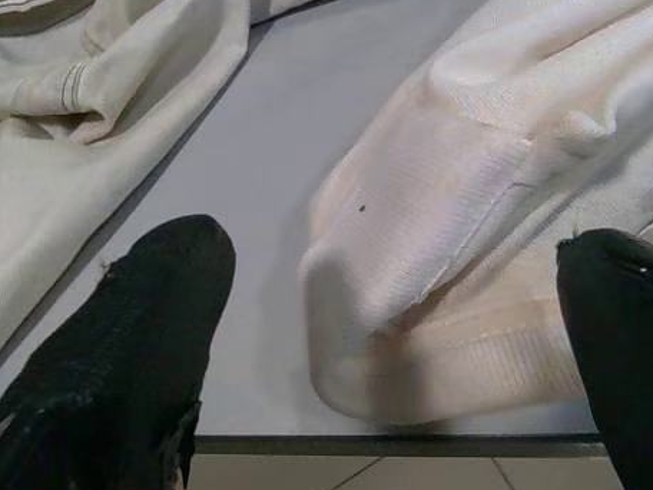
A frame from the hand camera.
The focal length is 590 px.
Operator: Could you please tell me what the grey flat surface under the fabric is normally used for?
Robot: It is normally used for resting or working on things.
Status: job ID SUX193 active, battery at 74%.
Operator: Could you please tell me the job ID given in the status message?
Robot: The job ID is SUX193.
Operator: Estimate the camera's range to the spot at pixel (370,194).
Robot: 14.9 cm
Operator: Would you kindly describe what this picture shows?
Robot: Two dark gripper fingers are held over a grey surface with pale, cream-coloured garments lying on it, and a tiled floor is visible beyond the edge.
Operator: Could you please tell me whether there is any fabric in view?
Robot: Yes, there is.
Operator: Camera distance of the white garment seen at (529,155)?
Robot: 11.1 cm
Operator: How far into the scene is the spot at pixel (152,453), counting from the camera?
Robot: 7.0 cm
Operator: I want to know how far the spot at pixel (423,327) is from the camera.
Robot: 15.0 cm
